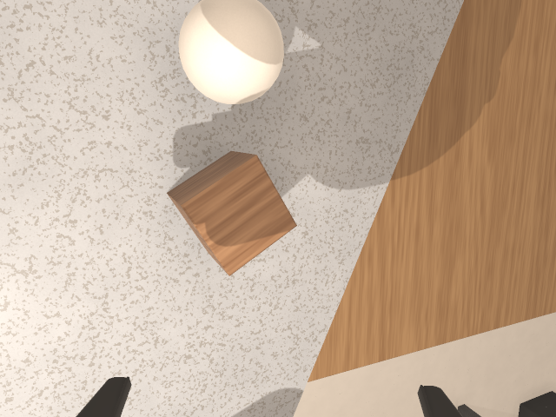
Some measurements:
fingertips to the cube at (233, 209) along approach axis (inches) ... 4
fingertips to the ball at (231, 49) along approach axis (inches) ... 5
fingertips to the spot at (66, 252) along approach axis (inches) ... 4
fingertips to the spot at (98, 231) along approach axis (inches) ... 4
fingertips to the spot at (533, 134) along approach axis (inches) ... 11
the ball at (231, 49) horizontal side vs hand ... left
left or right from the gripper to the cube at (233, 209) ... left
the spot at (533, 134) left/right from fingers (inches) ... 9 to the right
